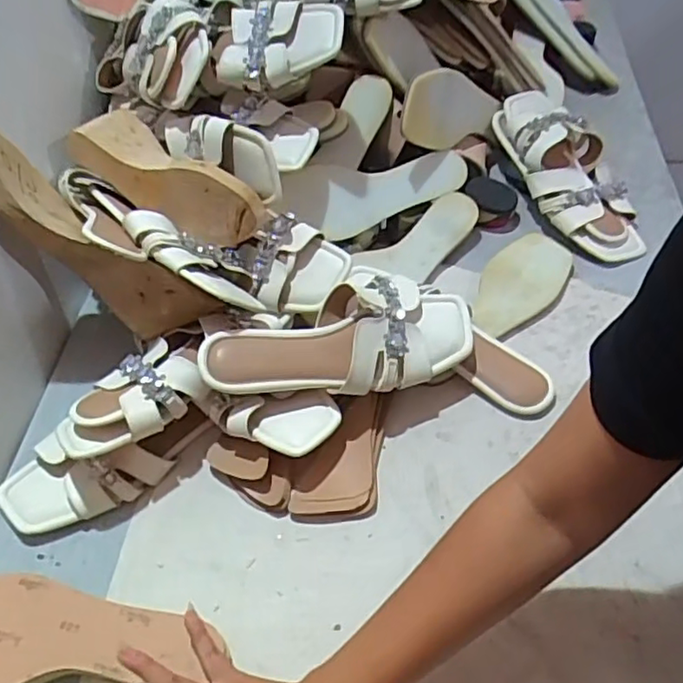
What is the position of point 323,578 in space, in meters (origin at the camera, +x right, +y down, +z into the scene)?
(-0.014, 0.191, 0.510)

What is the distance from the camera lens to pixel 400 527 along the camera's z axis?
1.758 ft

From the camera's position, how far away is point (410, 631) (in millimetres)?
391

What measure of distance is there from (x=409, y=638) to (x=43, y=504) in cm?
34.4

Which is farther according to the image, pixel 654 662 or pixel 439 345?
pixel 439 345

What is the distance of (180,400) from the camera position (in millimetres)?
534

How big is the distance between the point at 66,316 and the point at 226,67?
1.027 feet

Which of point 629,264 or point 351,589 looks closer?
point 351,589

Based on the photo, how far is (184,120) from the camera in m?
0.61

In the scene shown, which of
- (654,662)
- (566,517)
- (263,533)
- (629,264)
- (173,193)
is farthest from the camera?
(629,264)

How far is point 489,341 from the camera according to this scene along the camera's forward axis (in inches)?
24.39

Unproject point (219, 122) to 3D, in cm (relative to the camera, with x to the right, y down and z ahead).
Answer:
(-11.3, -20.4, 59.0)

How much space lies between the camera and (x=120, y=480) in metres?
0.55

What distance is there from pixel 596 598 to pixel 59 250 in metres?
0.53

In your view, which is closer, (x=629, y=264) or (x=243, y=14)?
(x=243, y=14)

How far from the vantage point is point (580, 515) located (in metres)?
0.36

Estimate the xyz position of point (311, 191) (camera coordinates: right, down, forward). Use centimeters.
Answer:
(-3.2, -15.9, 67.0)

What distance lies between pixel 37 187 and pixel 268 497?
1.133 ft

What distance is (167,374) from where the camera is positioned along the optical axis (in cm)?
53.4

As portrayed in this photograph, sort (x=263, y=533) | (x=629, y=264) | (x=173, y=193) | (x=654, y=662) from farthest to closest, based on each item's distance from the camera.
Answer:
1. (x=629, y=264)
2. (x=173, y=193)
3. (x=263, y=533)
4. (x=654, y=662)

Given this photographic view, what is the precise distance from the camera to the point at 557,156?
2.310 ft

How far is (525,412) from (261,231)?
302mm

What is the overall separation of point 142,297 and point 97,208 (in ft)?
0.34
